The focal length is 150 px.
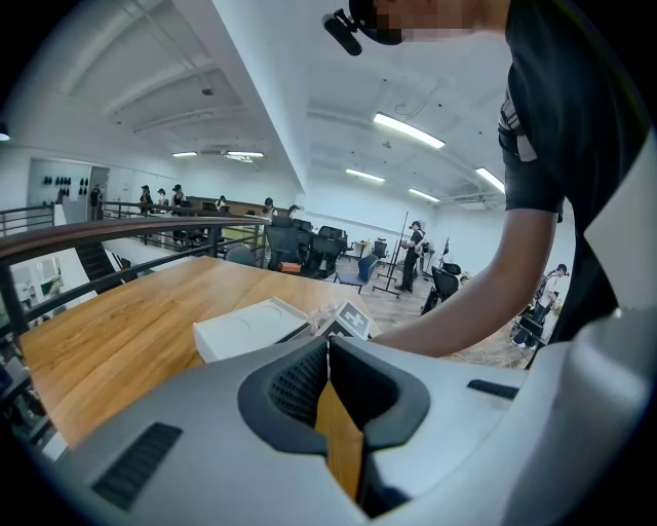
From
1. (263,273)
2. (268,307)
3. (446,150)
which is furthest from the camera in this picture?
(446,150)

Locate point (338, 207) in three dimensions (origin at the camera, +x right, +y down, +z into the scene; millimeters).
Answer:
(340, -2105, 5770)

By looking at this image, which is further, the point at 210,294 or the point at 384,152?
the point at 384,152

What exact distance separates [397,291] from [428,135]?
3.474 m

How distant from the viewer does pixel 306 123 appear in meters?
3.086

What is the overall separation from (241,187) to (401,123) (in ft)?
19.460

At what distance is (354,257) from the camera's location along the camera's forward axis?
20.310 ft

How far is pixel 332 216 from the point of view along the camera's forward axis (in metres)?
5.831

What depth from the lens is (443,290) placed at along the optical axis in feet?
6.053

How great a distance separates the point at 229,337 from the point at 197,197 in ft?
25.696

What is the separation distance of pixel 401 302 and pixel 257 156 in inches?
250.79

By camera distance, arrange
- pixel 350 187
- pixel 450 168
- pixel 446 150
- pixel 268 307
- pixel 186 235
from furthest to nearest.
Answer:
pixel 350 187, pixel 450 168, pixel 446 150, pixel 186 235, pixel 268 307

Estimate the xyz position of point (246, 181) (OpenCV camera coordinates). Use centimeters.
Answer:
(-329.8, -321.8, 538.4)

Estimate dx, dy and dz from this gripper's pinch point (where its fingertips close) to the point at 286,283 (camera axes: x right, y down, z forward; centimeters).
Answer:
(-24.3, 6.5, 72.6)

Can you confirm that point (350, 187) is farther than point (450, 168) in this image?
Yes

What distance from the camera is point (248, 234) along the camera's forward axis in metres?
2.913

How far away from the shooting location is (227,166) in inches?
201.45

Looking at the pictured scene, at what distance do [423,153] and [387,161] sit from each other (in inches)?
49.69

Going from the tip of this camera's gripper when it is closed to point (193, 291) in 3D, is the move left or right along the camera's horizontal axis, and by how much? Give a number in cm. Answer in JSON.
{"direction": "left", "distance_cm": 55.4}

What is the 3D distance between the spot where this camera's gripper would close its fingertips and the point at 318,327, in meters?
0.396

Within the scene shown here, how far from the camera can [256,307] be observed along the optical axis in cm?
41.2

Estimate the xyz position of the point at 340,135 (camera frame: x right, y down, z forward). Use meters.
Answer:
(0.298, -3.470, 3.557)

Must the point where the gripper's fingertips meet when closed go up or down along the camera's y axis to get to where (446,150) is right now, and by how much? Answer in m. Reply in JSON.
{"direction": "up", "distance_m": 2.935}

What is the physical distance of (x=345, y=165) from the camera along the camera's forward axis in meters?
5.231

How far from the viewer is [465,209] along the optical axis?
477.9 cm

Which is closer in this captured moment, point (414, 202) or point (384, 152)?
point (384, 152)

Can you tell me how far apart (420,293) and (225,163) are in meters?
8.522
